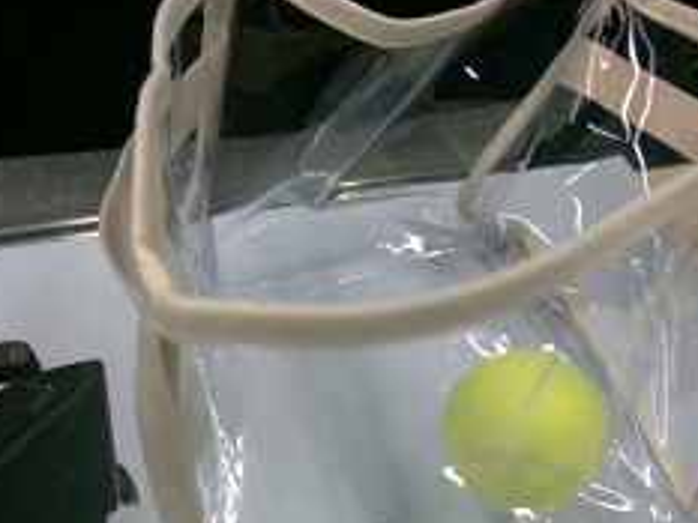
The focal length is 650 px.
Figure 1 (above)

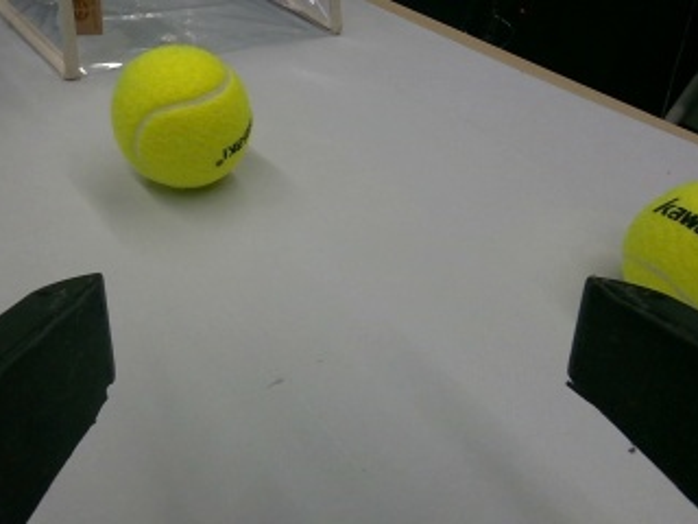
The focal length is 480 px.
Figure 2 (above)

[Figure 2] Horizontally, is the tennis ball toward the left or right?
Left.

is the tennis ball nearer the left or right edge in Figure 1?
Right.

